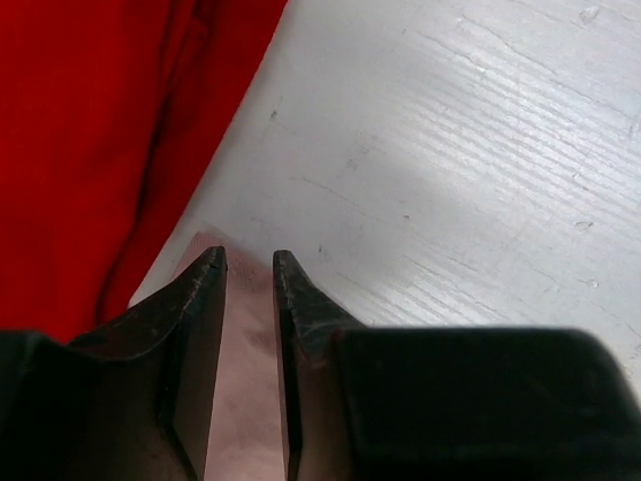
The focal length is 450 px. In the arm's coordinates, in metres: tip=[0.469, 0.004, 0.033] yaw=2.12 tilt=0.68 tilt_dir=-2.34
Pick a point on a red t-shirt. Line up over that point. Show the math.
Red t-shirt: pixel (43, 101)
Spot straight below the gripper: (259, 244)
Gap right in the image ≈ -0.067 m
Gap up in the image ≈ 0.051 m
Image right, in the arm's axes = (cos(yaw), sin(yaw)) = (cos(2.12), sin(2.12)) = (-0.522, 0.853)
Image up, in the arm's axes = (-sin(yaw), cos(yaw)) = (-0.853, -0.522)
Move = gap right × image right + gap up × image up = -0.067 × (-0.522, 0.853) + 0.051 × (-0.853, -0.522) = (-0.009, -0.084) m
New position = tip + move = (0.469, 0.004) + (-0.009, -0.084) = (0.460, -0.080) m
Distance to move = √((-0.009)² + (-0.084)²) = 0.084 m
Already lined up (within 0.02 m)? 0.084 ≥ 0.02, so no
